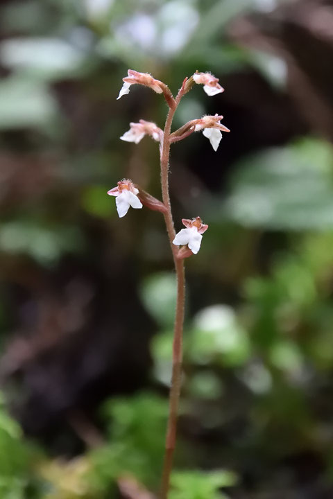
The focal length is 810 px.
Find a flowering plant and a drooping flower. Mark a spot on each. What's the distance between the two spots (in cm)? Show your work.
Flowering plant: pixel (184, 235), depth ≈ 15.8 cm
Drooping flower: pixel (141, 81), depth ≈ 15.5 cm
Difference in the image plane ≈ 3.1 cm
Depth difference = 15.8 - 15.5 = 0.3 cm
Straight-line distance = √(difference in the image plane² + depth difference²) = √(3.1² + 0.3²) = 3.1 cm
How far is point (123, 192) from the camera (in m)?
0.16
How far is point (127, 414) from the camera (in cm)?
22.3
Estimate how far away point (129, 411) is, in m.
0.22
